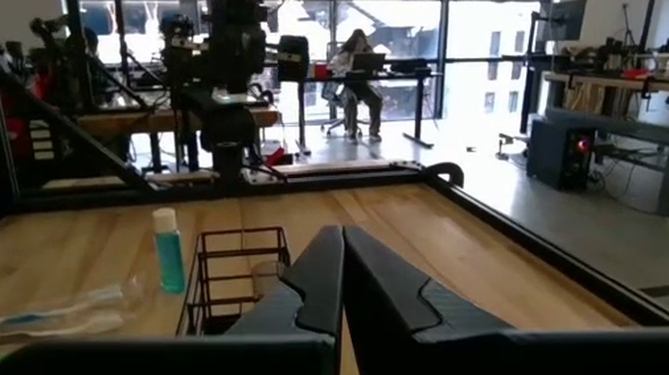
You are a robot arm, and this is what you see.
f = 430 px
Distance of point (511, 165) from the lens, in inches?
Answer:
About 148.4 inches.
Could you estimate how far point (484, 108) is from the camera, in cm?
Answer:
About 464.6 centimeters.
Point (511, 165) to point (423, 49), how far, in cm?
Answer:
About 152.4 centimeters.
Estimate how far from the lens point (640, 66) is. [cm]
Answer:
About 319.1 centimeters.
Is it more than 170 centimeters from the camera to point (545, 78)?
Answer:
Yes.
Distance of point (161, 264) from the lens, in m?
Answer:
About 0.452 meters.
